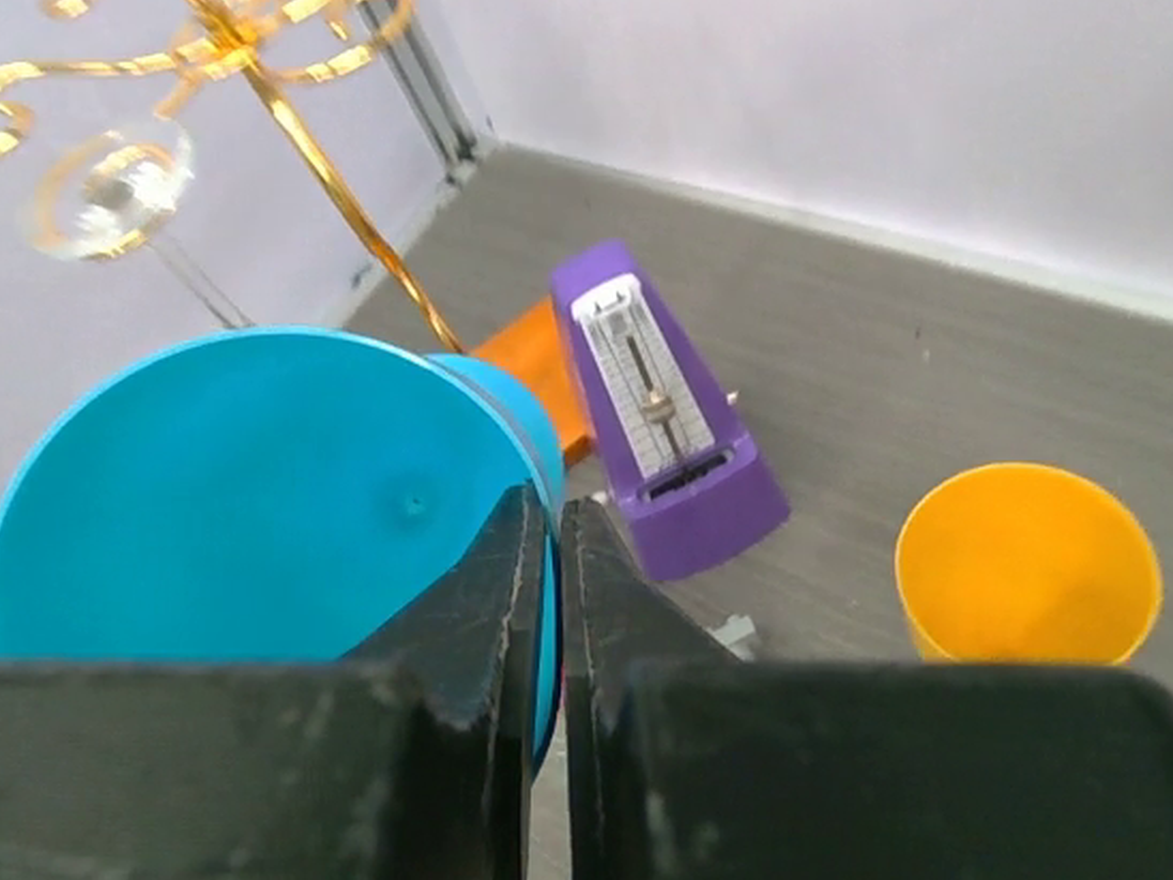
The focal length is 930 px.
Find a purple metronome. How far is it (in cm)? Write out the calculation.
Location: (694, 489)
Endpoints: (594, 436), (713, 376)
Size in pixels = √((713 − 594)² + (436 − 376)²) = 133 px
Physical size ≈ 6.7 cm
Distance from the camera = focal length × physical size ÷ size in pixels = 930 × 6.7 ÷ 133 = 46.8 cm
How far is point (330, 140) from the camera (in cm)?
78.0
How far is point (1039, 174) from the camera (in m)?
0.539
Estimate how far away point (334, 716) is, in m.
0.033
